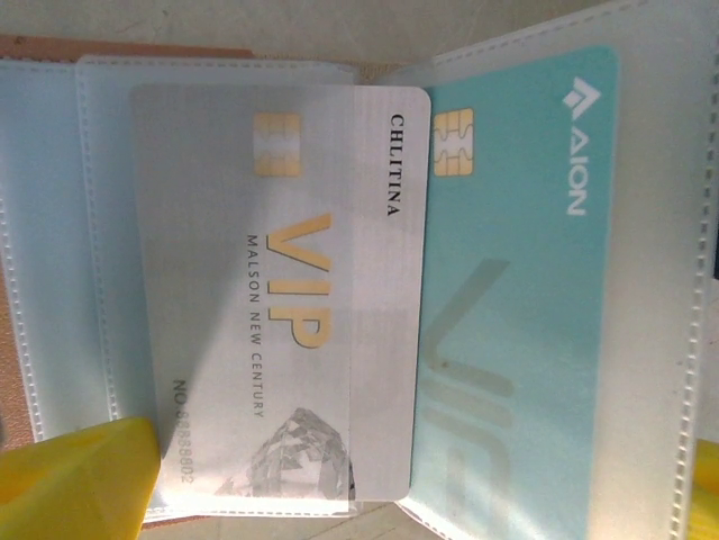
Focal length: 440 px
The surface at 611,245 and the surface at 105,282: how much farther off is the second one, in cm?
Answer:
2.5 cm
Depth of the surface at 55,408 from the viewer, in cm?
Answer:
8.8 cm
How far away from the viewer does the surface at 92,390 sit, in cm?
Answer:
9.0 cm
